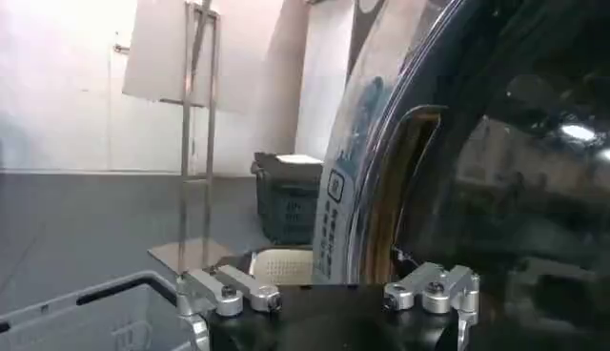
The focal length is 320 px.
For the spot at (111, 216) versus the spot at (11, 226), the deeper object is the spot at (111, 216).
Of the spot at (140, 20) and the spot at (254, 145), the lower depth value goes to the spot at (140, 20).
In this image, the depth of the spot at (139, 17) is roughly 3.6 feet.
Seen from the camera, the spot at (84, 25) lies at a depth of 8.2 feet.
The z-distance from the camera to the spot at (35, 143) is 8.3 feet.
